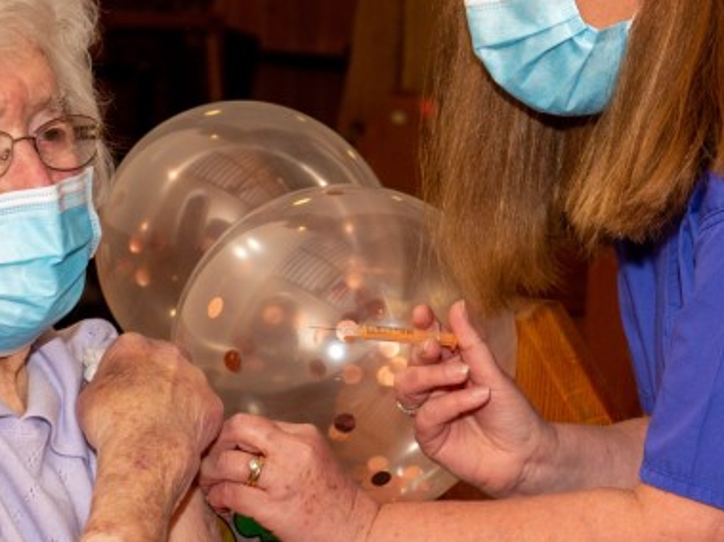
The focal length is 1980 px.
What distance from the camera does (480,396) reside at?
2.17m

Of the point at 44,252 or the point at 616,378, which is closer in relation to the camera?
the point at 44,252

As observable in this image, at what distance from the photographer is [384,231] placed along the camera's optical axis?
2251 mm

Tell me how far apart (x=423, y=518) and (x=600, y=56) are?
0.48 metres

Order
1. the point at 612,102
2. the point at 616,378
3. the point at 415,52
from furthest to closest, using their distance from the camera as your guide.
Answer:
the point at 415,52 → the point at 616,378 → the point at 612,102

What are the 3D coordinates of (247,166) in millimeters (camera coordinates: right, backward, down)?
(-148, -2545, -134)

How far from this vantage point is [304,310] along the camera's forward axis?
7.16ft

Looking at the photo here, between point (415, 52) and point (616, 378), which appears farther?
point (415, 52)

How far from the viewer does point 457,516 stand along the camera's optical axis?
190cm

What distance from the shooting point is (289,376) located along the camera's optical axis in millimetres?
2186

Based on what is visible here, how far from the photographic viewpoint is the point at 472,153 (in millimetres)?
2229

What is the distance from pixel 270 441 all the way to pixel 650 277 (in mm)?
444

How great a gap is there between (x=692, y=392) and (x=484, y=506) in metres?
0.26

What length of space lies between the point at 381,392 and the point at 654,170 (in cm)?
55

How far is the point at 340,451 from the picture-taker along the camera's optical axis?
2258 mm

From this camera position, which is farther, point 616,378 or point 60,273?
point 616,378

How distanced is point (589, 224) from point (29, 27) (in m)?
0.58

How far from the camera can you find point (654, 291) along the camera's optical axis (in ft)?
6.84

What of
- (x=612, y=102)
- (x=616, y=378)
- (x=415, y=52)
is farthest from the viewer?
(x=415, y=52)

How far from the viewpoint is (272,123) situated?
258 centimetres

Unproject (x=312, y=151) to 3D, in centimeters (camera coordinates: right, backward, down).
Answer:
(-6, -258, -16)

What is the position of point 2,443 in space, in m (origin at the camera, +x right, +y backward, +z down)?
(-0.34, -1.89, 0.17)

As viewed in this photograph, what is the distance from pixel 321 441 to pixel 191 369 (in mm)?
154
